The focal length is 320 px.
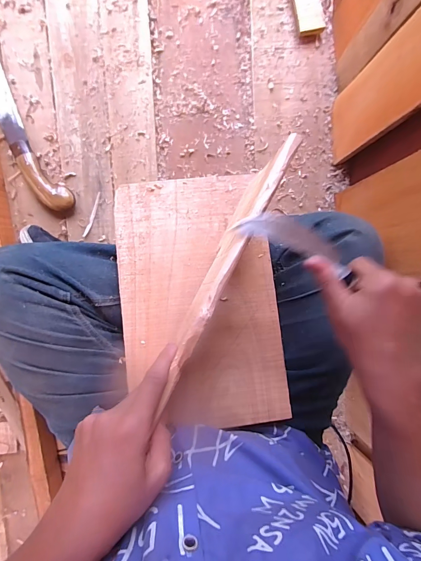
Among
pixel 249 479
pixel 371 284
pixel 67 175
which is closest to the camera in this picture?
pixel 371 284

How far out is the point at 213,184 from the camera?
442 mm

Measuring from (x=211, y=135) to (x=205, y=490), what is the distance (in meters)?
0.573

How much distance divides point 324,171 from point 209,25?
1.105ft

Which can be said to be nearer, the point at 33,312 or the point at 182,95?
the point at 33,312

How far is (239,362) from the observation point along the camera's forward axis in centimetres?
40.9

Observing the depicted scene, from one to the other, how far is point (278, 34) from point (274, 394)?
2.072 ft

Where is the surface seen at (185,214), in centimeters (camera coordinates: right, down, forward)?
(-3.4, -8.6, 42.9)

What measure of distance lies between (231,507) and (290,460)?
12.4cm

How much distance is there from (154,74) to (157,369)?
0.565 meters

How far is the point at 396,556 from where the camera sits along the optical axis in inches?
8.24

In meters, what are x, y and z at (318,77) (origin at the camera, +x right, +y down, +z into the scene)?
(0.199, -0.374, 0.626)

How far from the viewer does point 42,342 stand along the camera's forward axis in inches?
14.31

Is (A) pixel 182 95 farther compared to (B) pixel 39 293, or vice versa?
(A) pixel 182 95

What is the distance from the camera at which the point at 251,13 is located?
616 millimetres

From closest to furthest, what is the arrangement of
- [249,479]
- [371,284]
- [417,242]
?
[371,284], [249,479], [417,242]

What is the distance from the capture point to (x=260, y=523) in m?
0.252

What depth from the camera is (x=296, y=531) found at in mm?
239

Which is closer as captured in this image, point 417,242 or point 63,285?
point 63,285

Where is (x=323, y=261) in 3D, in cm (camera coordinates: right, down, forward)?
(10.3, -1.6, 29.8)

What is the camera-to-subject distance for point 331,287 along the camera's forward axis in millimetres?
300

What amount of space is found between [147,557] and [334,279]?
0.270 metres

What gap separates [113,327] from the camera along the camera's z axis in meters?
0.418
